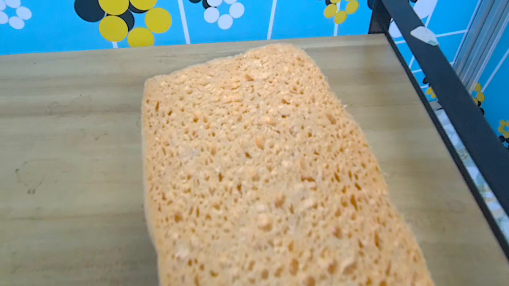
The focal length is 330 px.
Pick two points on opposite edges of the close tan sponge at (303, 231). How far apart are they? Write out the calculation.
Actual size ≈ 6.5 cm
Edge pixels: (159, 271), (393, 207)
Size in pixels = √((393 − 159)² + (271 − 207)²) = 243 px
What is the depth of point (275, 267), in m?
0.082
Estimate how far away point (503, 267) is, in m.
0.110
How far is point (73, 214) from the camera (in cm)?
12.9
